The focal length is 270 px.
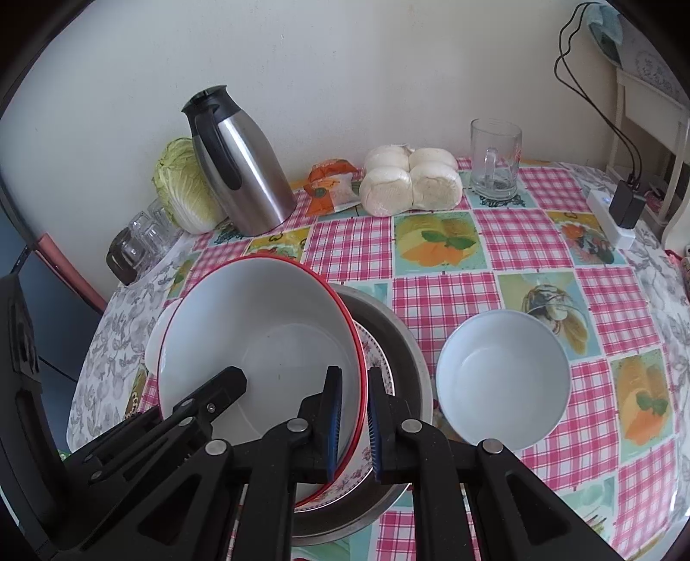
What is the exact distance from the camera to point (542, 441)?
16.8 cm

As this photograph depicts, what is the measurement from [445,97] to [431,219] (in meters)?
0.286

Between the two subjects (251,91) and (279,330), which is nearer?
(279,330)

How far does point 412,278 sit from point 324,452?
0.861 feet

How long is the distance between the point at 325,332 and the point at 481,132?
34.7cm

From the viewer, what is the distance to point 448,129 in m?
0.426

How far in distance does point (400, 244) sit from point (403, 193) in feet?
0.246

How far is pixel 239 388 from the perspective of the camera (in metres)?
0.145

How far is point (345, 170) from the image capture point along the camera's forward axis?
43.6cm

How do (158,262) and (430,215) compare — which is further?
(158,262)

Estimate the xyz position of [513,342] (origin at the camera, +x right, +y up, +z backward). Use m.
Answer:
(0.143, -0.033, -0.198)

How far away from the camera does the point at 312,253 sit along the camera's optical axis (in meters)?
0.371

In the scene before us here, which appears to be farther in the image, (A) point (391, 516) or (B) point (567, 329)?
(B) point (567, 329)

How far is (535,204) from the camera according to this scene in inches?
12.82

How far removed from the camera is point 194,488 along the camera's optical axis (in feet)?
0.167

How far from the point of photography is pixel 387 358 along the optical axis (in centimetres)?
20.0

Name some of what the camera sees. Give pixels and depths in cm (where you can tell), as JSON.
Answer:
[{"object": "glass mug", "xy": [496, 160]}, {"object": "power strip", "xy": [619, 235]}, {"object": "pale round bowl", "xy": [503, 380], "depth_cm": 19.3}, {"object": "metal basin", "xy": [406, 345], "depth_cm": 19.8}, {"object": "flowered plate", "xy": [380, 358], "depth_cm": 19.8}]

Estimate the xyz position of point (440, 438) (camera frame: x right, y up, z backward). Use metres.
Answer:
(0.027, -0.040, -0.068)
